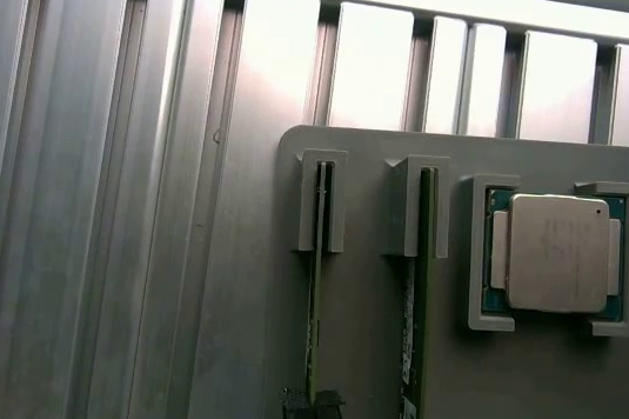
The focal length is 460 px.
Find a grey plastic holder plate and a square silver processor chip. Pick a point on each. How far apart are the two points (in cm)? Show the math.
Grey plastic holder plate: pixel (546, 399), depth: about 18.2 cm
Square silver processor chip: pixel (556, 272), depth: about 17.0 cm
Offset across the image: about 5.2 cm
Depth offset = 18.2 - 17.0 = 1.2 cm
Distance = sqrt(offset across the image^2 + depth offset^2) = sqrt(5.2^2 + 1.2^2) = 5.3 cm
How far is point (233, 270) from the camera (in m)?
0.184
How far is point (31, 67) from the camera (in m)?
0.188
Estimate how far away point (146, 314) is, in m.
0.184
